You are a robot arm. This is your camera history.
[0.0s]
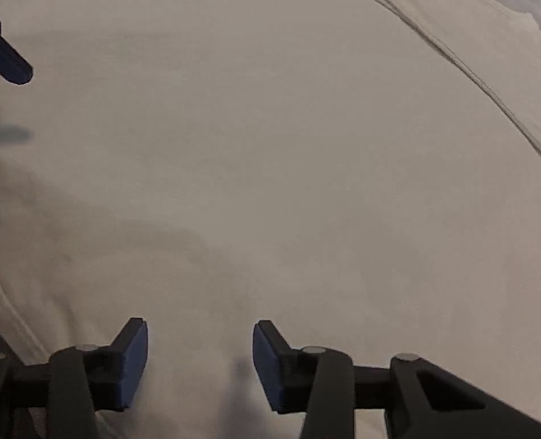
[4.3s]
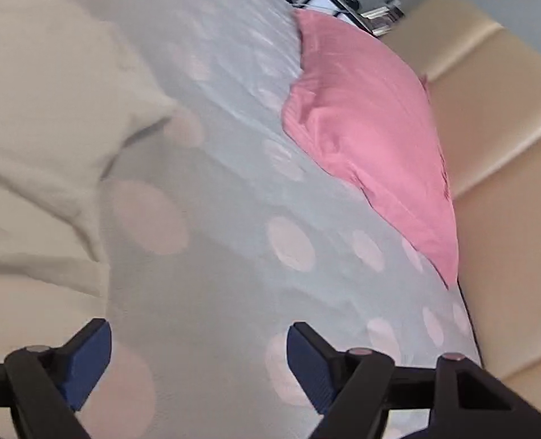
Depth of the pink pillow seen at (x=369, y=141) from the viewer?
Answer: 71.3 centimetres
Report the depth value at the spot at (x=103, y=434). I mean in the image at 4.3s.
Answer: 20.4 centimetres
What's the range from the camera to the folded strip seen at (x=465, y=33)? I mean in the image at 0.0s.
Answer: 36.9 centimetres
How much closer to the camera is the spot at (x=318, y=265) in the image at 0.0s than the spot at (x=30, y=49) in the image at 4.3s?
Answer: 9.9 centimetres
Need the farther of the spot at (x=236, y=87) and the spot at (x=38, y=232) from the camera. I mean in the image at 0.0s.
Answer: the spot at (x=236, y=87)
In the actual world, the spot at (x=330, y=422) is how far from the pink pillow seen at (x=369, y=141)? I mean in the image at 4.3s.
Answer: 68.6 centimetres
